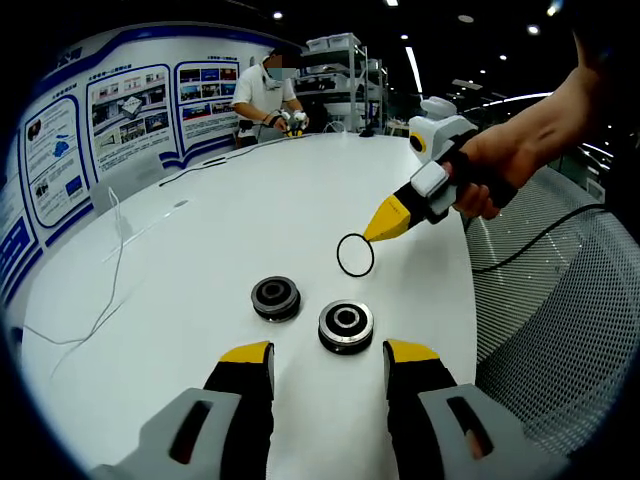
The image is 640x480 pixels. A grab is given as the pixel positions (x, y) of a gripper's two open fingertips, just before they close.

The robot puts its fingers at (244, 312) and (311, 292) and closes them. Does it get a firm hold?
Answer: Yes

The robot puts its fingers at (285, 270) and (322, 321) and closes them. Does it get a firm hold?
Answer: No

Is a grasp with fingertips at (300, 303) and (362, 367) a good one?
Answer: No

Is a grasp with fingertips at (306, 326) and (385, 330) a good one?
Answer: Yes

